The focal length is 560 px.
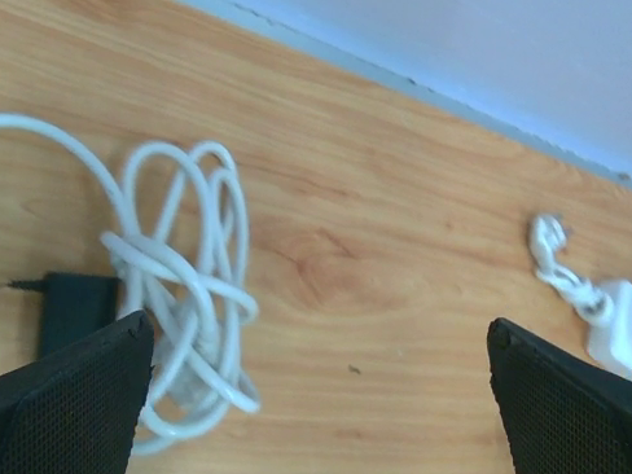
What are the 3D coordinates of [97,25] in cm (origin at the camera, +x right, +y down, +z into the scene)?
(-12.7, -12.3, 32.7)

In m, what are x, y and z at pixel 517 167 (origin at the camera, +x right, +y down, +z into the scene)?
(0.183, -0.063, 0.509)

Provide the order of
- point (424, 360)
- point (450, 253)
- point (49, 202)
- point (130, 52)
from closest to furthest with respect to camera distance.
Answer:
point (49, 202) < point (130, 52) < point (424, 360) < point (450, 253)

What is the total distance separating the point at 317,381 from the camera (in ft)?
1.201

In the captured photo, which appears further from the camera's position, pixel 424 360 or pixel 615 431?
pixel 424 360

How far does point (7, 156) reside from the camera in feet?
0.954

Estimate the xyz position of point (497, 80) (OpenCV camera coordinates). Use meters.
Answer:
(0.150, -0.128, 0.462)

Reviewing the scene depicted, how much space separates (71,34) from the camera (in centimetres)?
31.8

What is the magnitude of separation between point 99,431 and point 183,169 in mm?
221

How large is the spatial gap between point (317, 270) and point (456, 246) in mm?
134

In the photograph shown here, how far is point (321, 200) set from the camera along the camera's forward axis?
1.281 ft

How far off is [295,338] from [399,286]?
96 mm

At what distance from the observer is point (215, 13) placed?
36.9 centimetres

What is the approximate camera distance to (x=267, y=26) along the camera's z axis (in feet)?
1.272

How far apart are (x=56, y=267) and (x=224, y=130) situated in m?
0.132

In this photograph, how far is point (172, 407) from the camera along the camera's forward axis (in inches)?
11.98

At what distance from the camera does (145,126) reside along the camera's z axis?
332mm

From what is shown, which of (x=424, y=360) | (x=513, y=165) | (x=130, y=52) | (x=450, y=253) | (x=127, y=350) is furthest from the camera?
(x=513, y=165)

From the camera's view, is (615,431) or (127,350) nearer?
(615,431)

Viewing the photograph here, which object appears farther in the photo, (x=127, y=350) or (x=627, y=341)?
(x=627, y=341)

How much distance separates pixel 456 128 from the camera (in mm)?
473

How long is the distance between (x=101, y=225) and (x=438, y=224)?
25.5 cm

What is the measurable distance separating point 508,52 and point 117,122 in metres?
0.284
